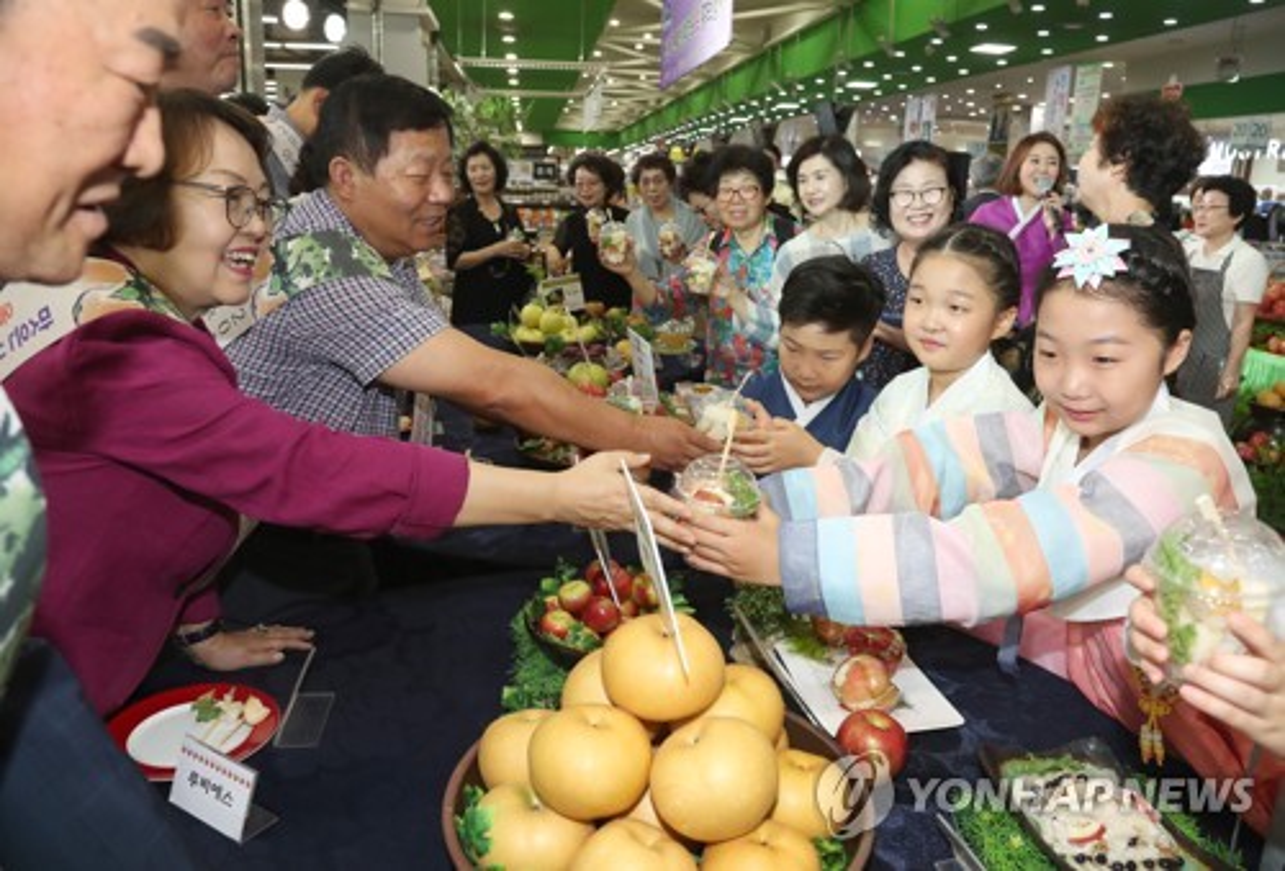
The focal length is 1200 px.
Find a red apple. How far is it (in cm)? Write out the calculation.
Location: (875, 738)
Edges: (841, 723), (903, 754)
Apparent size = √((903 - 841)² + (754 - 723)²) = 69 px
True size ≈ 6.4 cm
Depth = focal length × true size / apparent size = 1200 × 6.4 / 69 = 111.3 cm
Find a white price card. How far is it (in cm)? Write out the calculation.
Location: (654, 566)
Edges: (623, 461), (687, 674)
Apparent size = √((687 - 623)² + (674 - 461)²) = 222 px
True size ≈ 17.9 cm
Depth = focal length × true size / apparent size = 1200 × 17.9 / 222 = 96.8 cm
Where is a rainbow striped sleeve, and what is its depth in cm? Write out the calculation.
Location: (993, 530)
Edges: (782, 576), (1234, 474)
Apparent size = √((1234 - 782)² + (576 - 474)²) = 463 px
True size ≈ 45.4 cm
Depth = focal length × true size / apparent size = 1200 × 45.4 / 463 = 117.7 cm
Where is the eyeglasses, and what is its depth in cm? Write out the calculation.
Location: (245, 204)
Edges: (176, 183), (283, 217)
Apparent size = √((283 - 176)² + (217 - 183)²) = 112 px
True size ≈ 12.6 cm
Depth = focal length × true size / apparent size = 1200 × 12.6 / 112 = 135.0 cm
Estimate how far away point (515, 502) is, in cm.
133.4
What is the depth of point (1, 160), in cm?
73.7
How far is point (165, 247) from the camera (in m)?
1.313
